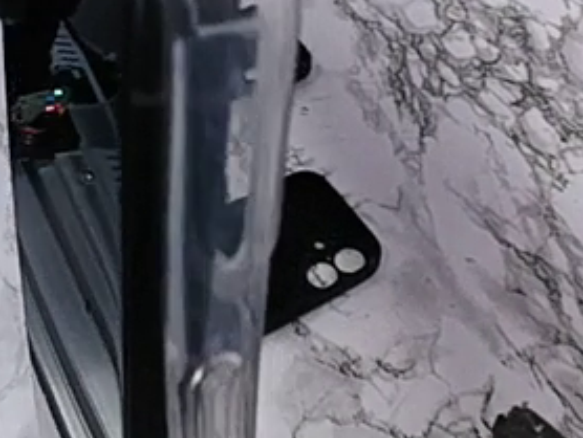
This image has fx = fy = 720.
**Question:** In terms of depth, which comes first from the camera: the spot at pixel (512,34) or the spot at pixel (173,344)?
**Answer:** the spot at pixel (173,344)

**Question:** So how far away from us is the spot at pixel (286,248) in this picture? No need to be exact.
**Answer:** 15 inches

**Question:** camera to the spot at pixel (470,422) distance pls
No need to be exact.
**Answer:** 13 inches

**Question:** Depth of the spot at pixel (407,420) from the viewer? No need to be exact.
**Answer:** 13 inches

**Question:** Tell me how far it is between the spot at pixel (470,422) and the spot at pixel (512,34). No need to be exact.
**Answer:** 12 inches

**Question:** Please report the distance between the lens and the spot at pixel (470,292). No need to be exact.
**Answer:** 15 inches

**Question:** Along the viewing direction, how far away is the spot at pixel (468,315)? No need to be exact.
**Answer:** 15 inches

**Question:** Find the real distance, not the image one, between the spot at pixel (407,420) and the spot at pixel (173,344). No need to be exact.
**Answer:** 11 inches

